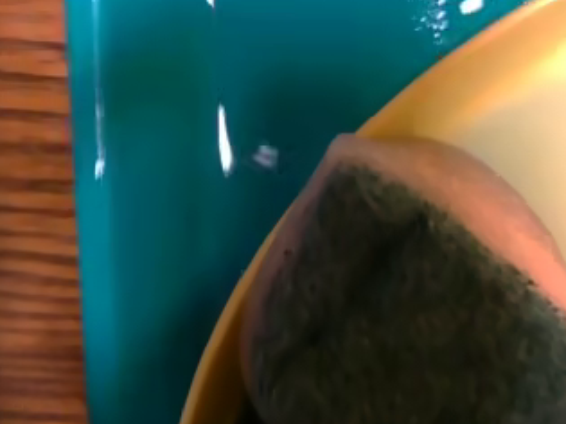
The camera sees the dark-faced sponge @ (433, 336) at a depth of 7 cm.
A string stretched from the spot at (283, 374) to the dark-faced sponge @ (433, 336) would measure 2 cm.
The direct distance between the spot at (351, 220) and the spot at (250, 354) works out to 2 cm.
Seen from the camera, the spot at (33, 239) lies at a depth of 10 cm.
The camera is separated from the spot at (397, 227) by 7 cm.
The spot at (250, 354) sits 8 cm from the camera.
